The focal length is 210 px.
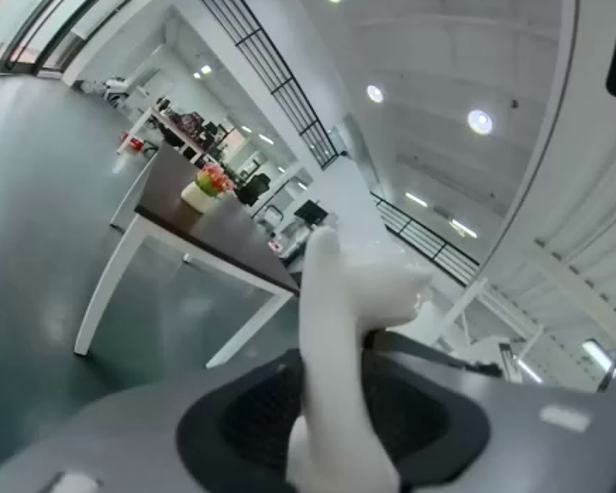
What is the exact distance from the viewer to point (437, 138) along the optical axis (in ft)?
14.61

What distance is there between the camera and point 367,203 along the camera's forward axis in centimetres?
535.8

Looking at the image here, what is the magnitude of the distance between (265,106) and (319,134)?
1.75 m

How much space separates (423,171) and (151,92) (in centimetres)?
838.6

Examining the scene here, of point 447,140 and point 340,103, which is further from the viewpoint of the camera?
point 340,103

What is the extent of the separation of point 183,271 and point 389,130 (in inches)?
255.66

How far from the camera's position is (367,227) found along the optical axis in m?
5.07

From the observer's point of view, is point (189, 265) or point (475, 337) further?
point (475, 337)

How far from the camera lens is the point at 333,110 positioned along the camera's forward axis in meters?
5.34

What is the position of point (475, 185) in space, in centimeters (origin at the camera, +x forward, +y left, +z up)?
(445.3, -430.0, 162.0)

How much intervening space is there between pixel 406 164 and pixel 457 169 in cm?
203.4

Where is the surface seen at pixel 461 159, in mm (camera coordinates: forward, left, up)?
(4273, -3738, 2171)

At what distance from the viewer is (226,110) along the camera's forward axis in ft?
19.45

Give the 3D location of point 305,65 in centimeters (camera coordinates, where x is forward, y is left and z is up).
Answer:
(414.0, 13.9, 425.9)

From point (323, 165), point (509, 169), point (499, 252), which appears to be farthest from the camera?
point (323, 165)

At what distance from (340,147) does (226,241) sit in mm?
6359

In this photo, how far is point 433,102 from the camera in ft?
12.10

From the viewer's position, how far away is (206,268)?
8.188 feet

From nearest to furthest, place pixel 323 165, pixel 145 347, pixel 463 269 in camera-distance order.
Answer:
pixel 145 347, pixel 463 269, pixel 323 165

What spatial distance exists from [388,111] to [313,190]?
10.202 feet

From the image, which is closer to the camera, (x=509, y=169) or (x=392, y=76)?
(x=509, y=169)

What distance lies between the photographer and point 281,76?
4.15m

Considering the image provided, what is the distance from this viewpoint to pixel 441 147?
4533 mm
